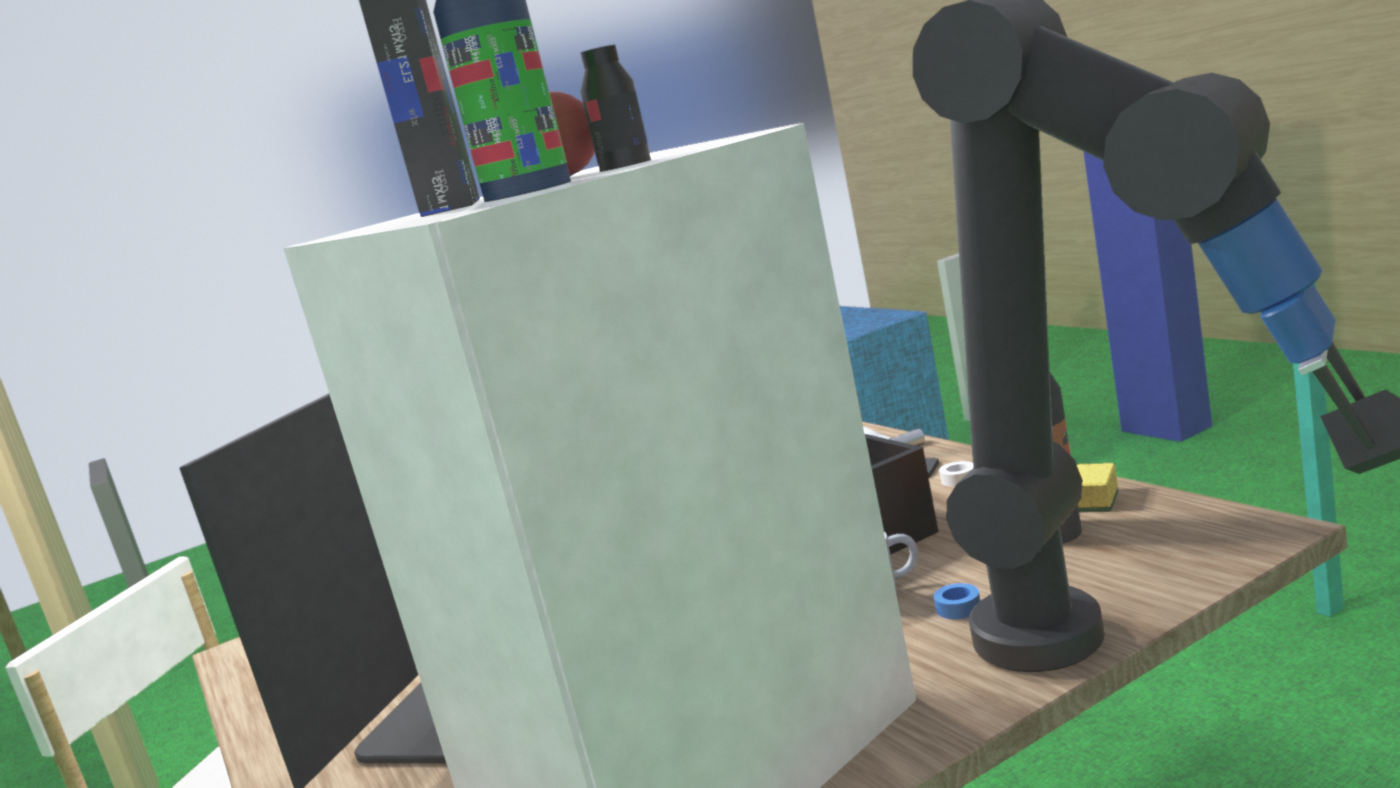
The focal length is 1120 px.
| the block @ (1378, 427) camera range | 88.6 cm |
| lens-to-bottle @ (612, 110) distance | 90.9 cm |
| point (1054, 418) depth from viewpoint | 132.5 cm |
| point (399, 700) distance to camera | 135.3 cm |
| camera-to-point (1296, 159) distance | 438.9 cm |
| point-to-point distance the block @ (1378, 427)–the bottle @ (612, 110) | 66.1 cm |
